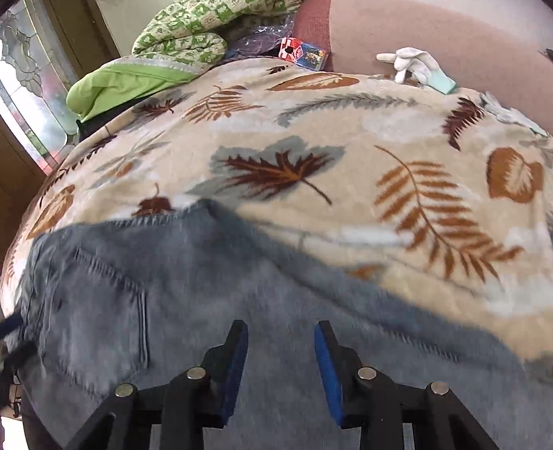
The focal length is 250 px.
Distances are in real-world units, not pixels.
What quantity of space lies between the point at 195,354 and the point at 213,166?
0.208m

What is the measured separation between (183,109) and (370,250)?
0.426 metres

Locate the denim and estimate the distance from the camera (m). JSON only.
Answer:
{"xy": [234, 299], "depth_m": 0.159}

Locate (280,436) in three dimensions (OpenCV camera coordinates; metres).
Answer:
(0.002, 0.111, 0.096)

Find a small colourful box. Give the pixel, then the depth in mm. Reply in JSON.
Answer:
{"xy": [304, 54], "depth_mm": 457}

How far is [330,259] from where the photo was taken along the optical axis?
0.579 feet

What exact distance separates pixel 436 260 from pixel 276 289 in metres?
0.123

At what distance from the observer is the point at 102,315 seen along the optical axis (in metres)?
0.152

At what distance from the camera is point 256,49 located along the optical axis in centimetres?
50.9

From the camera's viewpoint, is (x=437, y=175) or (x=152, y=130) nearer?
(x=437, y=175)

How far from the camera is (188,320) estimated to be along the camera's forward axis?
0.151 m

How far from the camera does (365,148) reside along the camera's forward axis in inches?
10.09

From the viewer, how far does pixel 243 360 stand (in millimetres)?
90

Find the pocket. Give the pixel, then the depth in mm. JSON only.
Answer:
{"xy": [106, 299], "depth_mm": 158}

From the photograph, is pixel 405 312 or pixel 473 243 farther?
pixel 473 243

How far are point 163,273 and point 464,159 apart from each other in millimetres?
344

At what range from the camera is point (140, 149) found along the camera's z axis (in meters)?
0.353

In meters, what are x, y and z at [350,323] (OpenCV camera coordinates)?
(0.045, 0.058, 0.135)

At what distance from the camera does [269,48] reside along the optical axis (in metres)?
0.506

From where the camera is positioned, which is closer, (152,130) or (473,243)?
(473,243)
